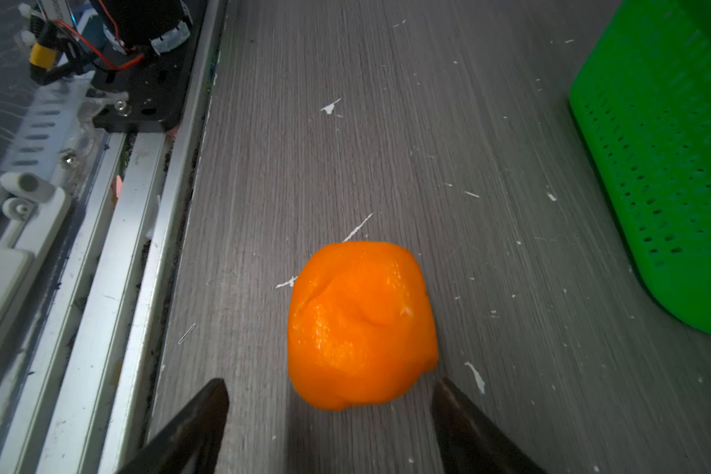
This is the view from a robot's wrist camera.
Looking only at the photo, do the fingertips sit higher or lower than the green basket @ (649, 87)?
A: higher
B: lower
B
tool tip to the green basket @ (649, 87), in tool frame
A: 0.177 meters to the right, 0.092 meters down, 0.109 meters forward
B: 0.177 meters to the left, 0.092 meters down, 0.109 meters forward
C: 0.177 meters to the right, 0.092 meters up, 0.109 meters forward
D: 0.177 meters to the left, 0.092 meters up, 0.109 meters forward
C
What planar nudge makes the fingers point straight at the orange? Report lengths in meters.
0.010 meters to the right, 0.013 meters up.
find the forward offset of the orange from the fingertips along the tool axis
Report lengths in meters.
0.009 meters.
